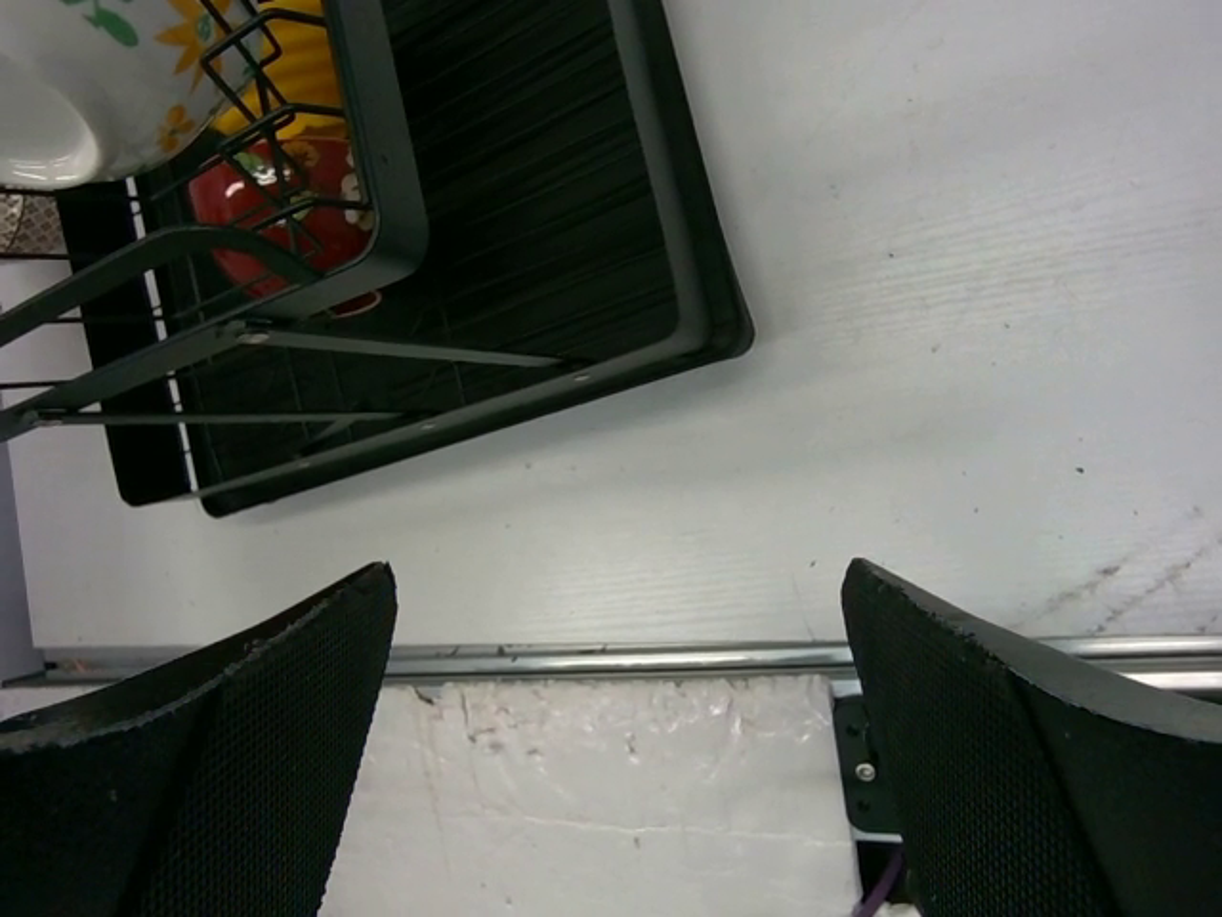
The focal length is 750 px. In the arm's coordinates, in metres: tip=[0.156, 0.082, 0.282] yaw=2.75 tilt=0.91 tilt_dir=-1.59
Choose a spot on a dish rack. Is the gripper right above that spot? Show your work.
Dish rack: pixel (548, 266)
Spot straight below the gripper: (844, 483)
Offset right in the image ≈ -0.160 m
Offset up in the image ≈ 0.121 m
Image right, in the arm's axes = (cos(yaw), sin(yaw)) = (cos(2.75), sin(2.75)) = (-0.924, 0.382)
Image up, in the arm's axes = (-sin(yaw), cos(yaw)) = (-0.382, -0.924)
Move = offset right * image right + offset up * image up = -0.160 * (-0.924, 0.382) + 0.121 * (-0.382, -0.924) = (0.102, -0.173) m
Goal = tip + move = (0.156, 0.082) + (0.102, -0.173) = (0.258, -0.091) m
Distance to move = sqrt(0.102^2 + (-0.173)^2) = 0.201 m
Lined up (within 0.02 m)? 0.201 >= 0.02, so no
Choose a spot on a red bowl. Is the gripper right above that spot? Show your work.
Red bowl: pixel (226, 195)
Spot straight below the gripper: (844, 483)
Offset right in the image ≈ -0.266 m
Offset up in the image ≈ 0.140 m
Image right, in the arm's axes = (cos(yaw), sin(yaw)) = (cos(2.75), sin(2.75)) = (-0.924, 0.382)
Image up, in the arm's axes = (-sin(yaw), cos(yaw)) = (-0.382, -0.924)
Move = offset right * image right + offset up * image up = -0.266 * (-0.924, 0.382) + 0.140 * (-0.382, -0.924) = (0.192, -0.231) m
Goal = tip + move = (0.156, 0.082) + (0.192, -0.231) = (0.348, -0.149) m
Distance to move = sqrt(0.192^2 + (-0.231)^2) = 0.300 m
Lined up (within 0.02 m)? 0.300 >= 0.02, so no
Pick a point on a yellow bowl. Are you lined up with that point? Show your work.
Yellow bowl: pixel (302, 71)
Spot straight below the gripper: (844, 483)
Offset right in the image ≈ -0.257 m
Offset up in the image ≈ 0.214 m
Image right, in the arm's axes = (cos(yaw), sin(yaw)) = (cos(2.75), sin(2.75)) = (-0.924, 0.382)
Image up, in the arm's axes = (-sin(yaw), cos(yaw)) = (-0.382, -0.924)
Move = offset right * image right + offset up * image up = -0.257 * (-0.924, 0.382) + 0.214 * (-0.382, -0.924) = (0.156, -0.296) m
Goal = tip + move = (0.156, 0.082) + (0.156, -0.296) = (0.312, -0.214) m
Distance to move = sqrt(0.156^2 + (-0.296)^2) = 0.335 m
Lined up (within 0.02 m)? 0.335 >= 0.02, so no
